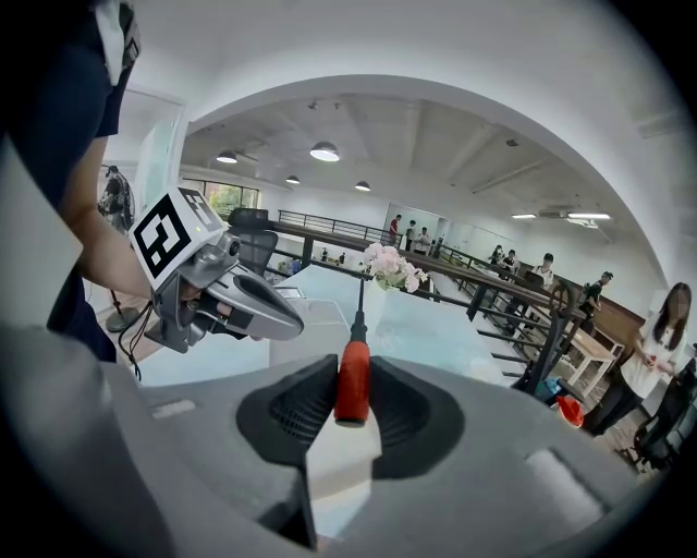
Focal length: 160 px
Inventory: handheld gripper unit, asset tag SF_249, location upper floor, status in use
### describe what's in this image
A fisheye view from a gripper holding a screwdriver, with a person at left using another device with a black-and-white marker, pale flowers ahead, and people standing around a bright indoor space with railings.

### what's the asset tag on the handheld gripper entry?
SF_249

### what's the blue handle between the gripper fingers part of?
The handle is red, not blue; it's a screwdriver.

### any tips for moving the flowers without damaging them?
Hold them low down by the stems or their container and keep clear of the petals.

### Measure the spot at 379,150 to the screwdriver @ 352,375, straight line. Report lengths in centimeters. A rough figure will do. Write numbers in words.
five hundred twenty-two centimetres

